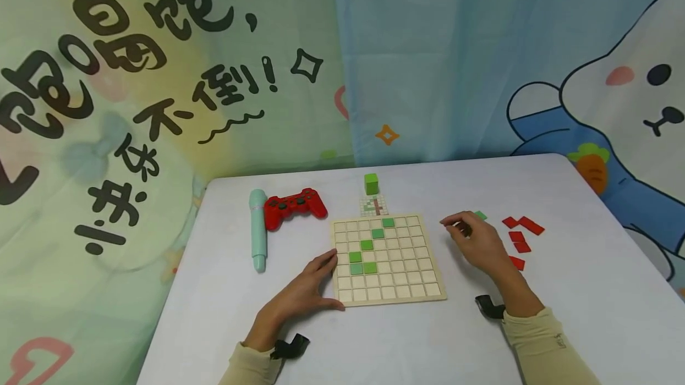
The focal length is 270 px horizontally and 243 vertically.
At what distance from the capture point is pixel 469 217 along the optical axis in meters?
0.520

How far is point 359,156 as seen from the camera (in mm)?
779

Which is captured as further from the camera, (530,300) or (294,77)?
(294,77)

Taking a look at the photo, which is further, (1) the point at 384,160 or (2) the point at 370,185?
(1) the point at 384,160

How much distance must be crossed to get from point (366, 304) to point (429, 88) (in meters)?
0.519

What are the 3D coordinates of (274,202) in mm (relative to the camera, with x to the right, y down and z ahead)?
(-168, 28, 665)

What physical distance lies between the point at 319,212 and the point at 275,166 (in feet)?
0.881

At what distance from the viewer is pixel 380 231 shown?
25.01 inches

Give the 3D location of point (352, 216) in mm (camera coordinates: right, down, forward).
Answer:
(24, 64, 663)

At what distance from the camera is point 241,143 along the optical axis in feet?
2.400

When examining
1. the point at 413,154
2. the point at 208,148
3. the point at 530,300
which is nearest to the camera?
the point at 530,300

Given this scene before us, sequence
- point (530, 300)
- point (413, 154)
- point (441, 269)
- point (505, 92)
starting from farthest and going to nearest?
point (413, 154) > point (505, 92) > point (441, 269) > point (530, 300)

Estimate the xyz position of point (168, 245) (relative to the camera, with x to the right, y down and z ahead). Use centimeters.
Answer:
(-39.1, 13.4, 59.8)

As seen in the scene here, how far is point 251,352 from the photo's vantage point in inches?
17.01

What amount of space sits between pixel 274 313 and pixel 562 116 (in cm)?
78.5

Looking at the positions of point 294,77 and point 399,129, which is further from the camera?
point 399,129

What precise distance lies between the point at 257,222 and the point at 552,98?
0.747m

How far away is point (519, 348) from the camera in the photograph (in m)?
0.440

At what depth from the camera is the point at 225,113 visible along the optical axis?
0.655 metres

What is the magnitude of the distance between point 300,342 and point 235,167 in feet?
1.799

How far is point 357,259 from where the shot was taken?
1.957ft

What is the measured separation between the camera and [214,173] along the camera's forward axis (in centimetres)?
76.3

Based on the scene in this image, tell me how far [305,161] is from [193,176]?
30.9 cm
